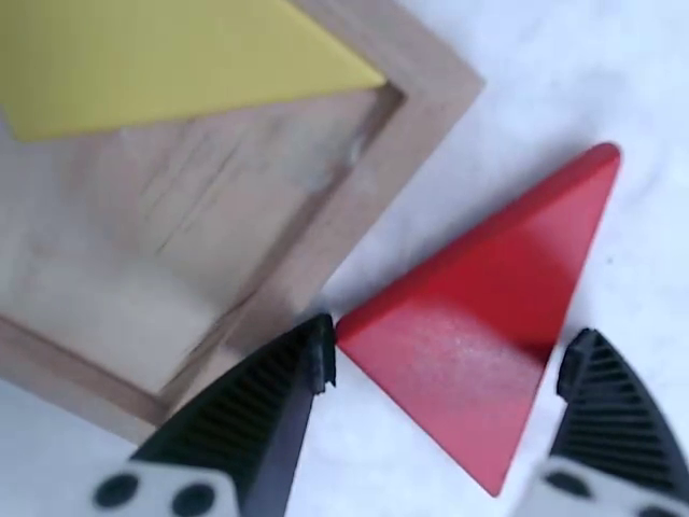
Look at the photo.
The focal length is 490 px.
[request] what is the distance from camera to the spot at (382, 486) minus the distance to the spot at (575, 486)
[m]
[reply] Approximately 0.092 m
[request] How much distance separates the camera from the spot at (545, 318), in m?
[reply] Approximately 0.115 m
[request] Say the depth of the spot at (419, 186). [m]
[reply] Approximately 0.116 m
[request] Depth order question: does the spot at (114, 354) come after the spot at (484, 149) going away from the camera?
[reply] Yes
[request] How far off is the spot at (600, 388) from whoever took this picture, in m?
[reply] Approximately 0.097 m
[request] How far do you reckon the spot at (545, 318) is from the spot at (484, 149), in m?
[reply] Approximately 0.042 m
